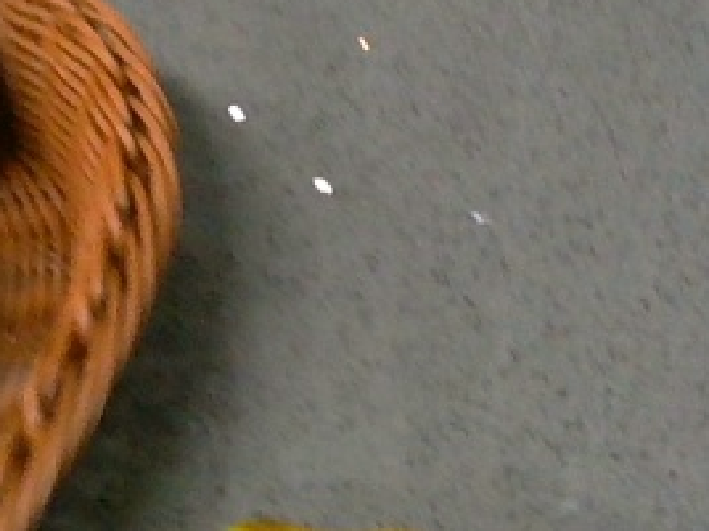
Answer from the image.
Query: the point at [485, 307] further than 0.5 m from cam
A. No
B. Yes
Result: A
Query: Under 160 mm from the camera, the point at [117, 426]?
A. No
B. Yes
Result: A
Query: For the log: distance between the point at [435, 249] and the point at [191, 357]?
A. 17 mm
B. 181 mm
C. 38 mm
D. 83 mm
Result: D
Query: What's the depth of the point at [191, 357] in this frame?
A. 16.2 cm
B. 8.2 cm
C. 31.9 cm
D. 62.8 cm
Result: C
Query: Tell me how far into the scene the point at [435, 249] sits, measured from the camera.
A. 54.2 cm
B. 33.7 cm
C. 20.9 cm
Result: B
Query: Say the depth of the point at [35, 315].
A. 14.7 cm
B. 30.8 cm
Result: B
